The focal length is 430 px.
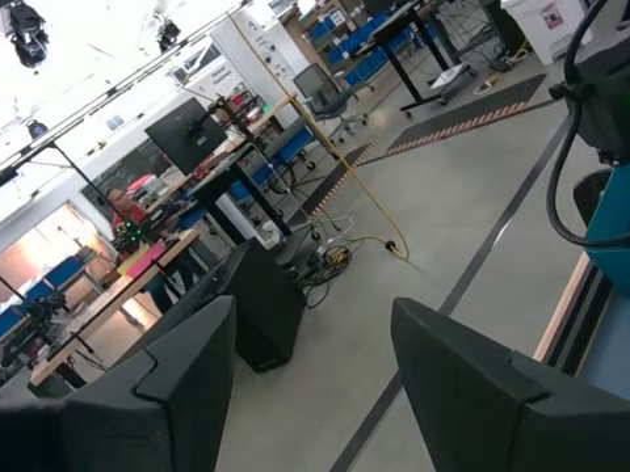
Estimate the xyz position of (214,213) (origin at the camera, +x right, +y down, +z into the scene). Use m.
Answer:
(-0.788, -0.179, 3.268)

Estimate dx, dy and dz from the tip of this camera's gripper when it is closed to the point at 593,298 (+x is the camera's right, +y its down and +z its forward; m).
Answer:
(0.265, 0.040, 0.317)

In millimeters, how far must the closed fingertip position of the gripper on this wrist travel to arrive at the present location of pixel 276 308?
2373

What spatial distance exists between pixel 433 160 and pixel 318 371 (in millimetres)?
1958

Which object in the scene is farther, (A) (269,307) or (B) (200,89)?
(B) (200,89)

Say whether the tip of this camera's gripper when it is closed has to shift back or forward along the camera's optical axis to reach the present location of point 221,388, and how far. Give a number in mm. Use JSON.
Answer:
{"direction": "back", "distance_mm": 26}

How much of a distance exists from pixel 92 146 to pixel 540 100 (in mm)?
4060

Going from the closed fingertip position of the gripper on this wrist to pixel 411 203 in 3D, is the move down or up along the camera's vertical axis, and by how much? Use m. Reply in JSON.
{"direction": "up", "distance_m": 0.239}

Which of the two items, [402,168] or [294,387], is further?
[402,168]

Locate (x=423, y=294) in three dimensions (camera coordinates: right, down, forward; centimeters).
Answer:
(51.9, 28.4, 211.3)

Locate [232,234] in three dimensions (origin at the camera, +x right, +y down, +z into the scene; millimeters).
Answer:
(-668, -16, 3396)

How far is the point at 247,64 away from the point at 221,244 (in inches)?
100.53

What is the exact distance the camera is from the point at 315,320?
2.52 metres

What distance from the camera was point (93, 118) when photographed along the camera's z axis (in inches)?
168.51

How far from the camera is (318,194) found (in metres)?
4.28

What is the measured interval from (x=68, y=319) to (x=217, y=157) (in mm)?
1640

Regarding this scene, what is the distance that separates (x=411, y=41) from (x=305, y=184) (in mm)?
2011

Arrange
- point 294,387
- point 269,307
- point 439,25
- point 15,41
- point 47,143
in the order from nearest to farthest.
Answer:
1. point 294,387
2. point 269,307
3. point 15,41
4. point 47,143
5. point 439,25

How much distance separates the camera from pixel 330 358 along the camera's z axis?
2140mm

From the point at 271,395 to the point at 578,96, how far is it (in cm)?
209.6

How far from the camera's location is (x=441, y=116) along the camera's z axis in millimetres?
3981

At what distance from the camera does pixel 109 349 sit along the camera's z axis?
9.095 ft

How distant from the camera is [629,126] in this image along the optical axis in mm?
331

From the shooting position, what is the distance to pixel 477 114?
348.8cm

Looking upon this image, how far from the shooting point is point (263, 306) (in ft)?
7.74

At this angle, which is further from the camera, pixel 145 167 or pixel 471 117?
pixel 145 167

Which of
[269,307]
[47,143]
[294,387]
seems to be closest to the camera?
[294,387]
